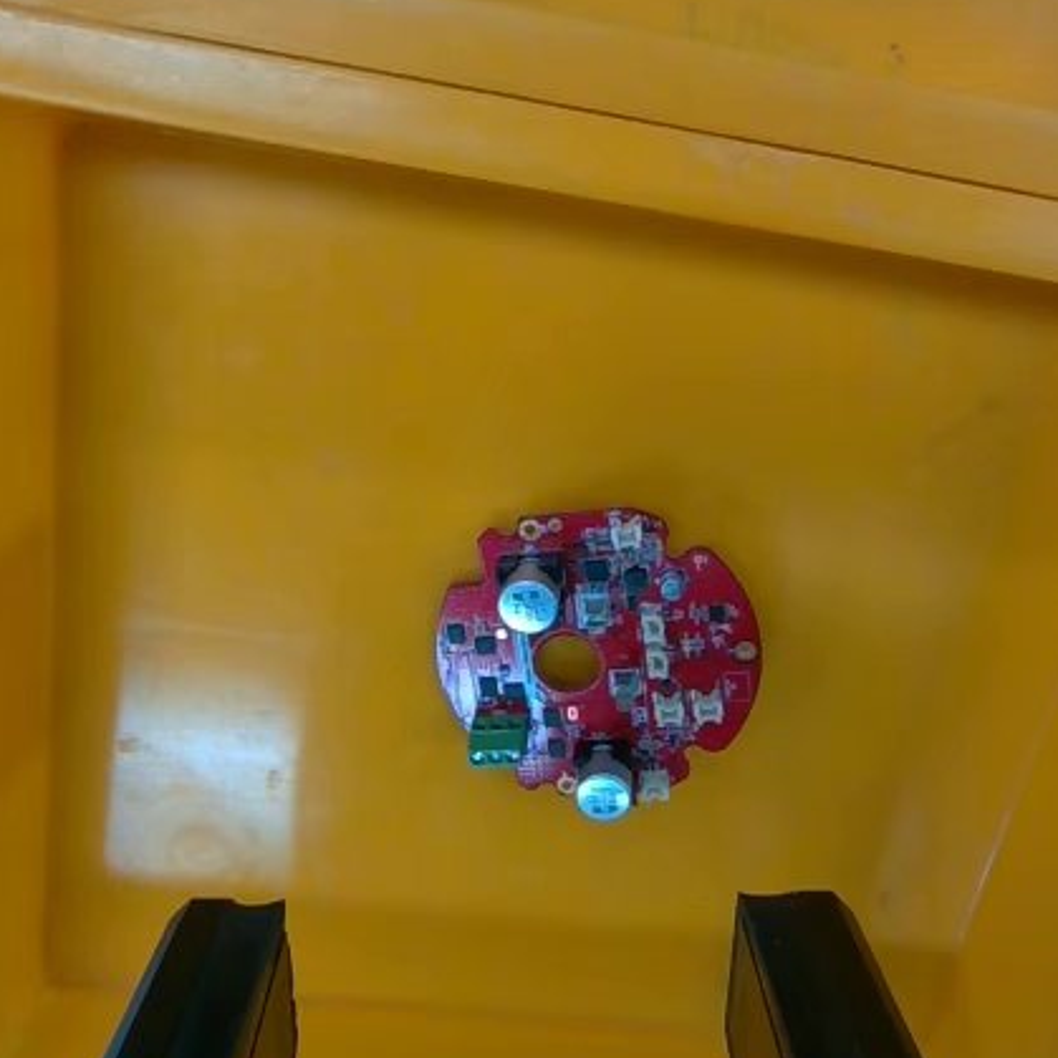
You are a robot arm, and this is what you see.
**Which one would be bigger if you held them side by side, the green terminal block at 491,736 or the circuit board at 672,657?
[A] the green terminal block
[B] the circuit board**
[B] the circuit board

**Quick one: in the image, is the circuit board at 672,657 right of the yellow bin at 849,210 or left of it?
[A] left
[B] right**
[A] left

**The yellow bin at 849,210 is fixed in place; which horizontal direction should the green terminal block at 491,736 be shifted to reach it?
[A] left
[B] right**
[B] right

